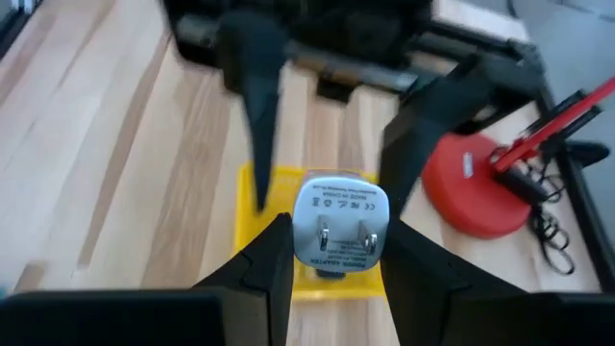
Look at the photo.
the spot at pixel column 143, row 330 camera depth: 37 millimeters
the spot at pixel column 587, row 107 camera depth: 324 millimeters
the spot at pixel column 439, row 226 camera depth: 373 millimeters
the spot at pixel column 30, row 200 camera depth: 268 millimeters
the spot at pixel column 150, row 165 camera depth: 309 millimeters
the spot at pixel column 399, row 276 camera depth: 85 millimeters
